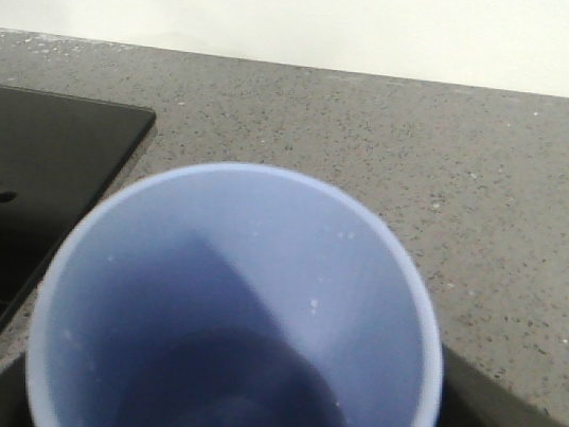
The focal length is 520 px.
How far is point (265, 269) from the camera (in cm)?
13.6
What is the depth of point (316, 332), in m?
0.136
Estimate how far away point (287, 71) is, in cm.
39.7
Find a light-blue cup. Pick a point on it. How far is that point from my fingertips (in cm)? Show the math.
Where the fingertips would meet: pixel (237, 361), depth ≈ 11.7 cm
Light-blue cup: pixel (233, 332), depth ≈ 14.8 cm
Ahead = object depth - fingertip depth = 14.8 - 11.7 = 3.1 cm
Right of the fingertips ≈ -0.1 cm
Down from the fingertips ≈ 0.0 cm
Straight-line distance = √(ahead² + right² + down²) = √(3.1² + (-0.1)² + 0.0²) = 3.1 cm
